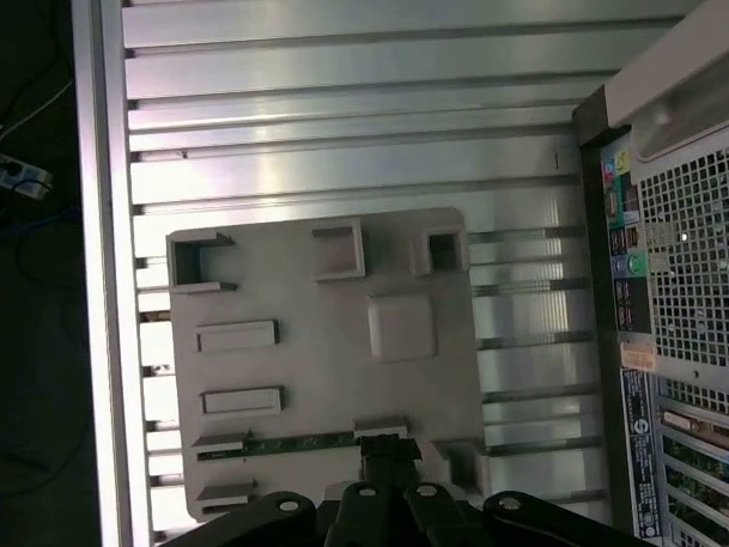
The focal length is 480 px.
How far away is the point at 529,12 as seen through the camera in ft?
1.199

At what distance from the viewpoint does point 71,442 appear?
111.7 cm

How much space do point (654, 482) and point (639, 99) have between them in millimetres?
261

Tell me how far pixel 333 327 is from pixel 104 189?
0.655ft

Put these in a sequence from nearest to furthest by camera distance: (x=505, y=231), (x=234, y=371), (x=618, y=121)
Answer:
(x=618, y=121), (x=234, y=371), (x=505, y=231)

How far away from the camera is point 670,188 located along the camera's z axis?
278 millimetres

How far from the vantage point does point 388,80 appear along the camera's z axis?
0.360m

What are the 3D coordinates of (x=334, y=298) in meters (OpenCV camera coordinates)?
(-0.022, 0.018, 0.342)

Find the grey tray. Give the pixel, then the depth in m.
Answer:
(324,366), 0.340 m

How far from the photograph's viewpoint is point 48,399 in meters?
1.118

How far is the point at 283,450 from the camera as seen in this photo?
0.322m

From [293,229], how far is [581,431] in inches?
10.26

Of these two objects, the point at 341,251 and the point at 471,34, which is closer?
the point at 341,251

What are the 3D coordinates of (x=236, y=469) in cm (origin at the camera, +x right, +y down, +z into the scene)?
(-9.1, 14.0, 33.3)

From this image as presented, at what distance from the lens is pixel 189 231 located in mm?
309

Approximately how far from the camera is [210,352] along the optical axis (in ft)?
1.105

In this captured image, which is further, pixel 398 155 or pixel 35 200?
pixel 35 200

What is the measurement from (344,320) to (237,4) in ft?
0.831

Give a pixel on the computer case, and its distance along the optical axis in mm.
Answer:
[684, 283], 270 mm
